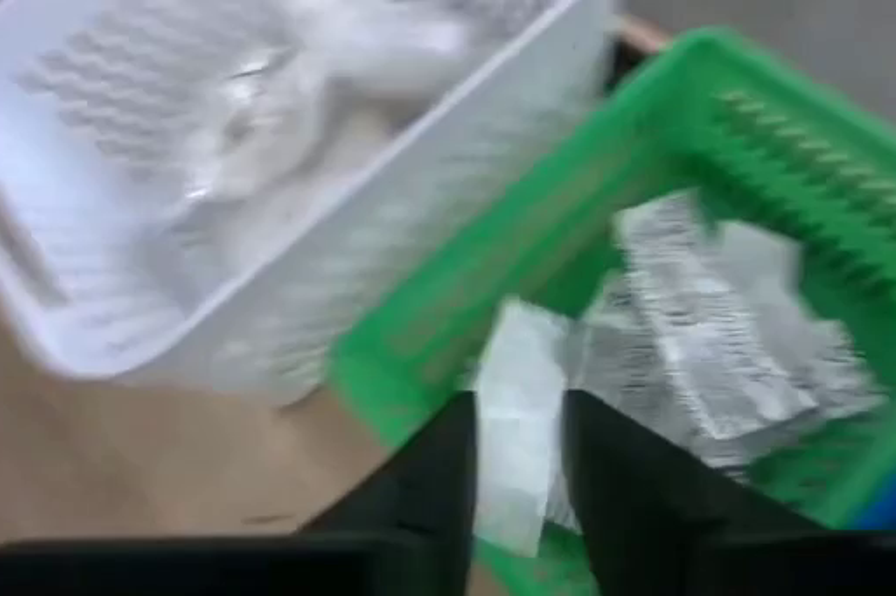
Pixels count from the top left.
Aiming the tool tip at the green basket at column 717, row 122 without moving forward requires 2.6 inches right and 2.0 inches up.
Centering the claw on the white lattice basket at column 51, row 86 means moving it 6.3 inches left and 2.4 inches up.
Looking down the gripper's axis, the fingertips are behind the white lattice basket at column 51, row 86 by 4.6 inches.
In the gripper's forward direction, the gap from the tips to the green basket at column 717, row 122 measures 3.7 inches.
